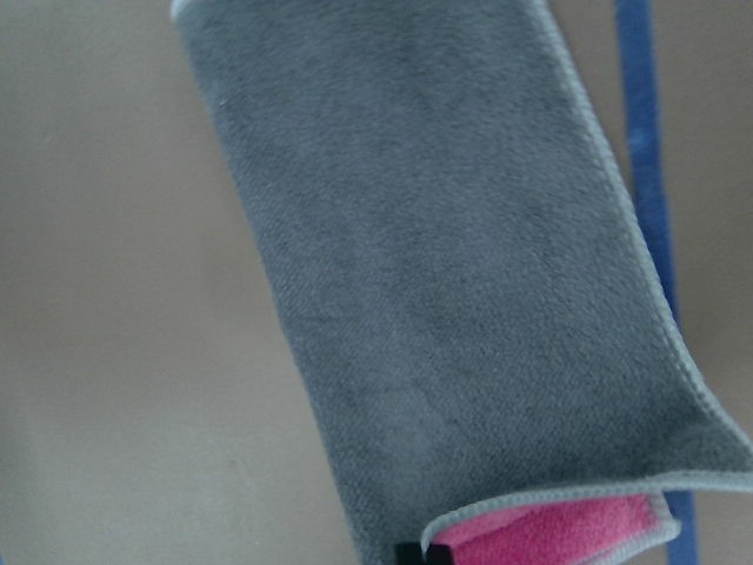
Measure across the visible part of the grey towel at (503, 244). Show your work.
Real size ≈ 13.6 cm
Edges: (280, 322), (629, 201)
Size in pixels = √((629 - 280)² + (322 - 201)²) = 369 px
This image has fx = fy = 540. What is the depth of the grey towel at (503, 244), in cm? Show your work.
Distance = focal length × real size / size in pixels = 540 × 13.6 / 369 = 19.9 cm
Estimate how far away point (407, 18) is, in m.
0.191
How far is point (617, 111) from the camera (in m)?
0.174
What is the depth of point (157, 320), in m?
0.267
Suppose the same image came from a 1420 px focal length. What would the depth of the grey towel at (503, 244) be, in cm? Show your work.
Distance = focal length × real size / size in pixels = 1420 × 13.6 / 369 = 52.3 cm
